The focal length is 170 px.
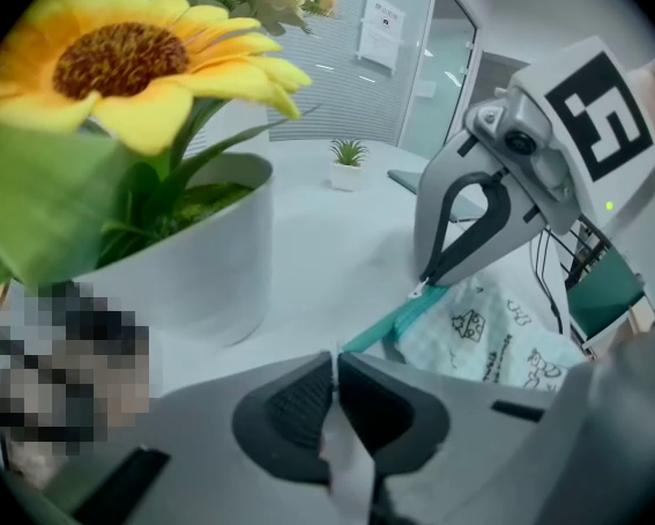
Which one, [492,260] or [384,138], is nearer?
[492,260]

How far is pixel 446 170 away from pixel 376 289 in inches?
4.28

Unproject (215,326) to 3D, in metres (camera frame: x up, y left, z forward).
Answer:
(-0.032, 0.056, 0.076)

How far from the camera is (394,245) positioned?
0.20 meters

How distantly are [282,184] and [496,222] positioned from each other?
309mm

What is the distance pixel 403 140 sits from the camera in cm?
130.9

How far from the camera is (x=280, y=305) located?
0.436 feet

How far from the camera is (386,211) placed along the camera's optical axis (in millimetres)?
257

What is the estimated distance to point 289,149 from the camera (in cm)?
50.7

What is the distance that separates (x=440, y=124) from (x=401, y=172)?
6.364 ft

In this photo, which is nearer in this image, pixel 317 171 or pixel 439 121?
pixel 317 171

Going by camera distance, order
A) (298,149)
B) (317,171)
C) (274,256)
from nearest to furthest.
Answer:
(274,256) < (317,171) < (298,149)

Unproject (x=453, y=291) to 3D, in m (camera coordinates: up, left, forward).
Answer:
(-0.025, -0.110, 0.130)

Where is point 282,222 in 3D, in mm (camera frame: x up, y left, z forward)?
(50, 56, 212)

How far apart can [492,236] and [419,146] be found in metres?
2.02

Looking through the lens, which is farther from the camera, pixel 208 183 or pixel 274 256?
pixel 274 256

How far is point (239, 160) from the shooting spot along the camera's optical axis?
0.304ft

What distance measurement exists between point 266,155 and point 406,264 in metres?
0.24

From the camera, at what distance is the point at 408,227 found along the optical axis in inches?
9.04

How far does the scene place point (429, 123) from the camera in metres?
1.33

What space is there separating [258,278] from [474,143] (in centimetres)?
15.3

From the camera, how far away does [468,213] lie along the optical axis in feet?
0.91

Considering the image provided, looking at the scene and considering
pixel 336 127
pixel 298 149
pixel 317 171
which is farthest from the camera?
pixel 336 127
